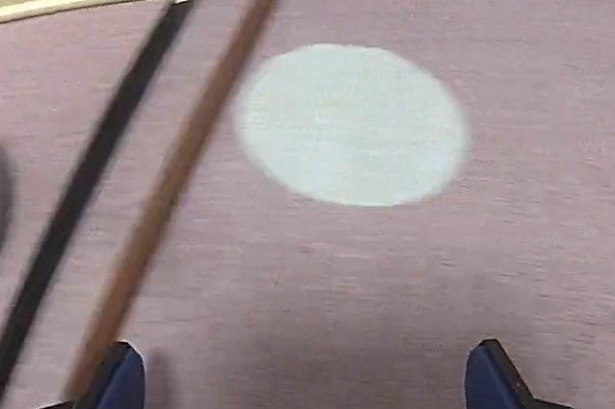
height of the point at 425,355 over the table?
It's 0.0 centimeters up.
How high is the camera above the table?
The camera is at 13.1 centimeters.
